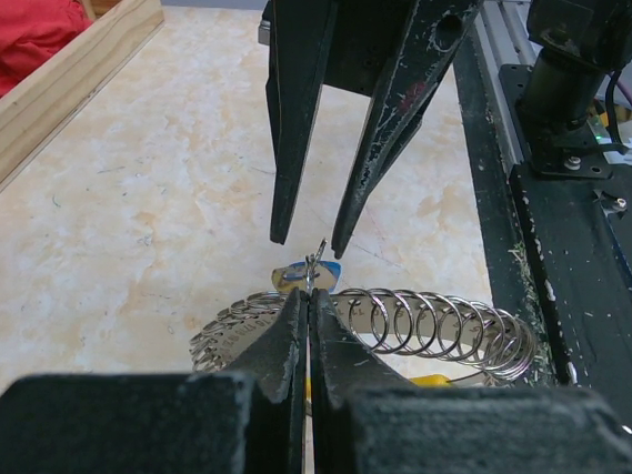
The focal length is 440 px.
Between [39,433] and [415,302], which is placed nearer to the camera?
[39,433]

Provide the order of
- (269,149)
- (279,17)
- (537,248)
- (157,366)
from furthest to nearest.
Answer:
(269,149) > (537,248) > (157,366) > (279,17)

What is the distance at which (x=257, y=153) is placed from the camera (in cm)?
41.6

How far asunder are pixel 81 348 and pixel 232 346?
16.6 cm

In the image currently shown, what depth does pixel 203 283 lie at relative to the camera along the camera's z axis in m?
0.32

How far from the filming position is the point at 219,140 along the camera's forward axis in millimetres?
429

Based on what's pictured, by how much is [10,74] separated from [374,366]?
20.76 inches

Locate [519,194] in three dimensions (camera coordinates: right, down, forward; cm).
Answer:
(18.1, -3.8, 38.9)

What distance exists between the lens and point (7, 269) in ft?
1.05

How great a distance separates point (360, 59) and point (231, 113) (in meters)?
0.35

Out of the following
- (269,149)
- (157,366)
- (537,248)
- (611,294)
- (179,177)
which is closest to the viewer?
(157,366)

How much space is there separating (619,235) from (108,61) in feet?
1.78

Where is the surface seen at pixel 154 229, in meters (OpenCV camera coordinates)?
(-0.131, -0.006, 0.349)

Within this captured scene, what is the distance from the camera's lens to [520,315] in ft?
1.05

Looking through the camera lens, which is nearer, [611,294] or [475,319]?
[475,319]

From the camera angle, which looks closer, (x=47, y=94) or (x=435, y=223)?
(x=435, y=223)

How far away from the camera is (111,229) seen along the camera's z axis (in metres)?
0.35

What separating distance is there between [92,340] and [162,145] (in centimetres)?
21.0

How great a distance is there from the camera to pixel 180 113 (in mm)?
458

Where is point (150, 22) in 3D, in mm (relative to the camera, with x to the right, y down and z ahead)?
(-219, -283, 570)

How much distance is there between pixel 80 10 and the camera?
507 mm

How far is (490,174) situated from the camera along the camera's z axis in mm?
426

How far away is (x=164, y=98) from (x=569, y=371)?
1.492ft
